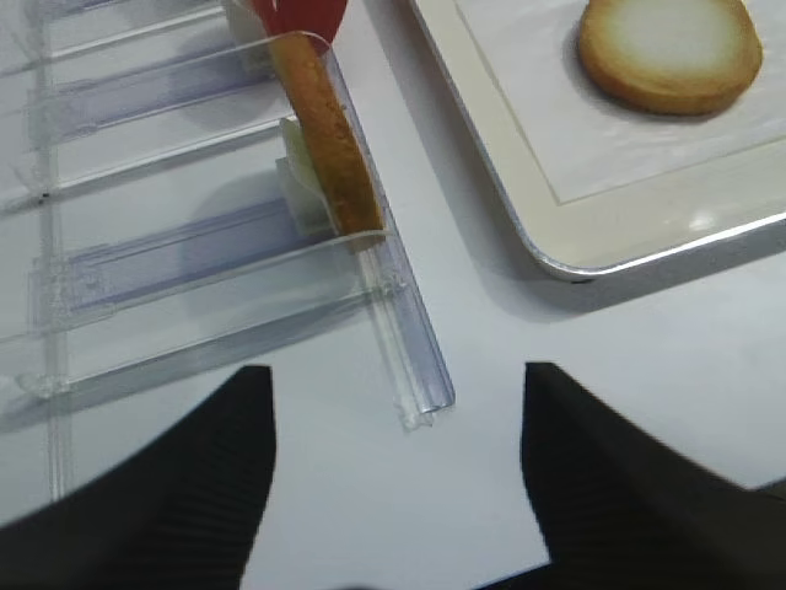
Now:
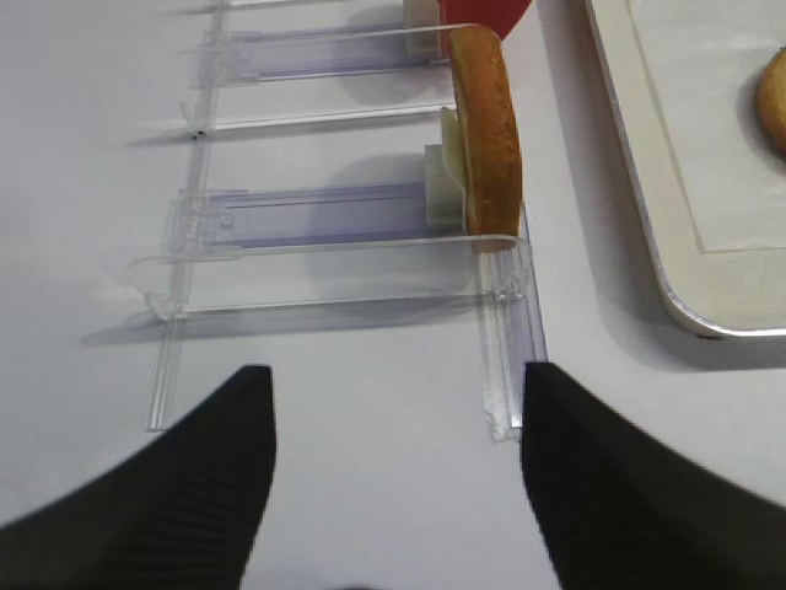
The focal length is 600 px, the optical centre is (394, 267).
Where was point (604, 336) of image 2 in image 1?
[489, 303]
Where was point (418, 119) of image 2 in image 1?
[270, 135]
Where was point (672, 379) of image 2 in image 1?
[556, 328]
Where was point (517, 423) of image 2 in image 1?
[426, 408]
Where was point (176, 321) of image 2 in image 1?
[58, 396]
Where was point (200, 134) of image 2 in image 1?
[46, 197]
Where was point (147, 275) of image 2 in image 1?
[17, 357]
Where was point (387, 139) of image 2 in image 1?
[243, 161]
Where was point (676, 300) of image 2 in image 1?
[541, 255]
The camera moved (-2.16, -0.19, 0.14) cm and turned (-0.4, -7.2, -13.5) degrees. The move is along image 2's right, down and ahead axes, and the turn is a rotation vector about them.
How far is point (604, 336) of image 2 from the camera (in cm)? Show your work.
Match in image 1: (489, 303)
Lens distortion: small
With the camera's turn undone = (489, 303) rotated by (0.4, 7.2, 13.5) degrees = (557, 331)
Shift in x = 557 − 604 = -47 px
Pixels from centre = 557 − 394 = 163 px
Depth = (focal length × move right − pixels from centre × move ahead) / shift = (600 × (-2.16) − 163 × 0.14) / (-47) = (-1296 − 22.82) / (-47) = -1318.82 / (-47) = 28.1 cm
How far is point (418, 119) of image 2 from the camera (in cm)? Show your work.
Match in image 1: (270, 135)
Lens distortion: small
With the camera's turn undone = (270, 135) rotated by (0.4, 7.2, 13.5) degrees = (380, 116)
Shift in x = 380 − 418 = -38 px
Pixels from centre = 380 − 394 = -14 px
Depth = (focal length × move right − pixels from centre × move ahead) / shift = (600 × (-2.16) − (-14) × 0.14) / (-38) = (-1296 − (-1.96)) / (-38) = -1294.04 / (-38) = 34.1 cm
